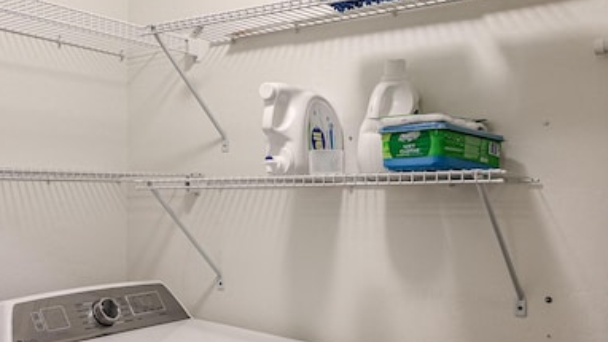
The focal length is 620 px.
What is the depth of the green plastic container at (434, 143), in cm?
133.1
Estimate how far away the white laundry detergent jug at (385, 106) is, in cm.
159.4
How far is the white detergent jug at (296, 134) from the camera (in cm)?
162.6
